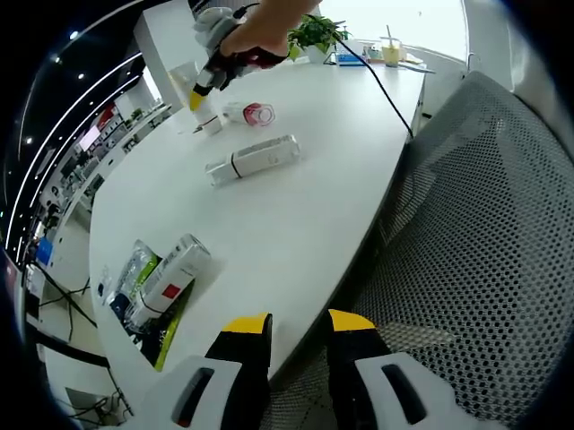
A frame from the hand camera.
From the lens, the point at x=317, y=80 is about 484 mm away.
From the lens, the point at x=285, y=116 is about 325 mm away.
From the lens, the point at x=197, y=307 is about 145 mm away.
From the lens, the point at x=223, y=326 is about 133 mm away.
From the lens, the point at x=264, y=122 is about 309 mm away.
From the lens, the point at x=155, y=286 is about 130 mm away.
